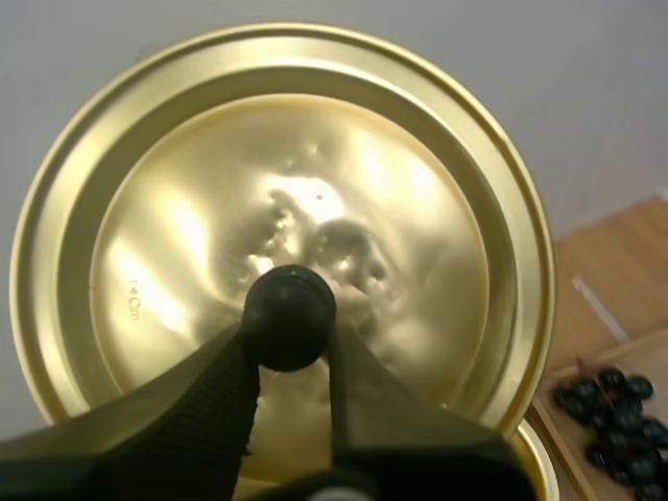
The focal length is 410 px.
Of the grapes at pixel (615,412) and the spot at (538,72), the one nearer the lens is the spot at (538,72).
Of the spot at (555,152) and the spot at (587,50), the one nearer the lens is the spot at (587,50).
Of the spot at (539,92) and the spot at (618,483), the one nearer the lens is the spot at (539,92).
